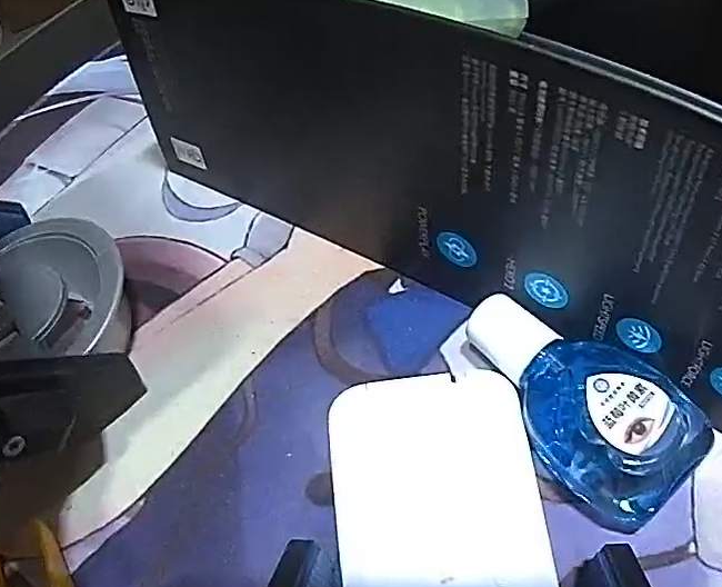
[INFO] the point at column 418, row 76 z-depth: 12 cm
[INFO] the point at column 427, row 226 z-depth: 15 cm
[INFO] the point at column 251, row 56 z-depth: 14 cm
[INFO] the point at column 459, row 239 z-depth: 14 cm
[INFO] the point at column 580, row 202 z-depth: 11 cm
[INFO] the point at column 271, row 137 z-depth: 15 cm
[INFO] dist the point at column 418, row 76 to the point at column 580, row 202: 4 cm
[INFO] measured distance the point at column 427, row 226 to the point at column 232, row 417: 6 cm
